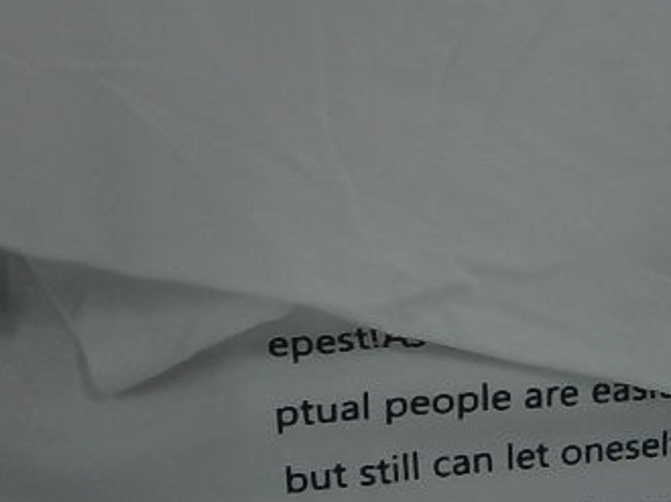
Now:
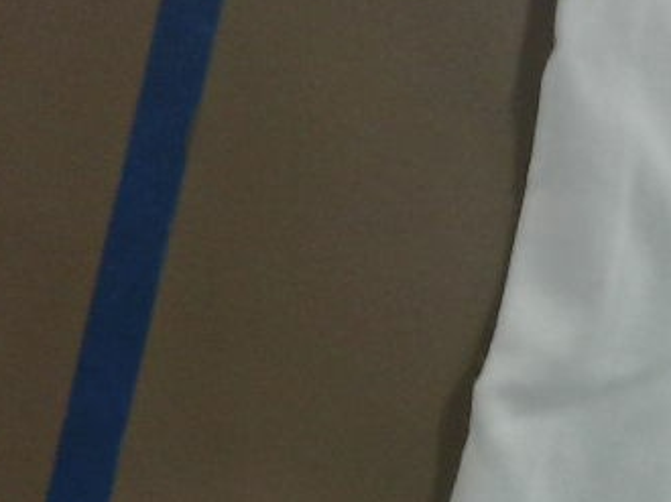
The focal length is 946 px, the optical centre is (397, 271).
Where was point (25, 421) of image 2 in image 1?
out of view
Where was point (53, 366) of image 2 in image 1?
out of view
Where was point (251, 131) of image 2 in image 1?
out of view
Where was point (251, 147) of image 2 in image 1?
out of view
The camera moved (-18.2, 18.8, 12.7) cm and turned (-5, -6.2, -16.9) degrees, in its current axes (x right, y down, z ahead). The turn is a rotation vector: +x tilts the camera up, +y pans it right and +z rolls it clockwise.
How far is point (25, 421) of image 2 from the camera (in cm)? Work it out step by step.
Same point in image 1: out of view, so can't triangulate
Depth by eye ~ 15.6 cm
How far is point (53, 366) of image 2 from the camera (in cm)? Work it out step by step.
Same point in image 1: out of view, so can't triangulate
Depth by eye ~ 15.6 cm
